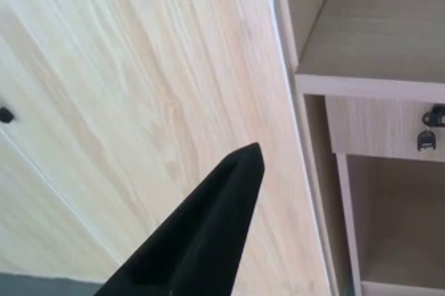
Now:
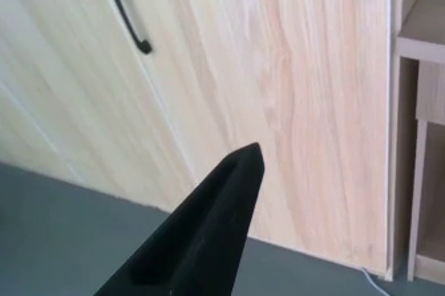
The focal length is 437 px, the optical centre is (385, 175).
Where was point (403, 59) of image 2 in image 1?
[306, 96]
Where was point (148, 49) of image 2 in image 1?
[8, 117]
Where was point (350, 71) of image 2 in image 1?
[250, 114]
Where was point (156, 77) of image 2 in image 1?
[27, 146]
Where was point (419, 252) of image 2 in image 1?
[363, 279]
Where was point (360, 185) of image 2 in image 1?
[287, 226]
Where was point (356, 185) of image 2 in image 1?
[283, 227]
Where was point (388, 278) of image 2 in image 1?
out of view
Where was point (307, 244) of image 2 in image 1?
[244, 292]
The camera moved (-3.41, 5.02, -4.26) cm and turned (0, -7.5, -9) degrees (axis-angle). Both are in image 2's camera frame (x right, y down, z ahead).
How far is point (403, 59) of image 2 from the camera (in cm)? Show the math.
Match in image 1: (306, 96)
Lens distortion: small
Corrected for the turn = (306, 96) rotated by (0, 7.5, 9) degrees = (377, 90)
Parallax in y = 90 − 59 = 31 px
Pixels from centre = 90 − 175 = -85 px
Depth = (focal length × move down − pixels from centre × move ahead) / parallax = (437 × 5.02 − (-85) × (-4.26)) / 31 = (2193.74 − 362.1) / 31 = 1831.64 / 31 = 59.1 cm
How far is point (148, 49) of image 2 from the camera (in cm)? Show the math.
Match in image 1: (8, 117)
Lens distortion: too large to triangulate
Depth ≈ 70.3 cm
